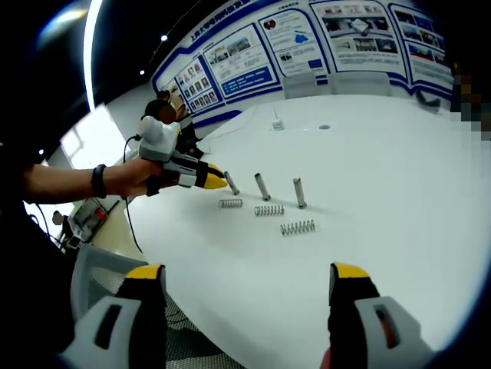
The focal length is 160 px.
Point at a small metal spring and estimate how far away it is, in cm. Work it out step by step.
Pixel: (266, 209)
Edge pixels: (254, 211), (284, 209)
Span in the image = sqrt((284 - 254)^2 + (211 - 209)^2) = 30 px
True span ≈ 5.4 cm
Depth = focal length * true span / span in the image = 160 * 5.4 / 30 = 28.8 cm
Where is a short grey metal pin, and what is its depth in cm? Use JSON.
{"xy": [297, 182], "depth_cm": 23.0}
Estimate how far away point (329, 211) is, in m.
0.232
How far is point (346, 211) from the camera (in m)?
0.218
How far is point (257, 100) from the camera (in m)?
2.327
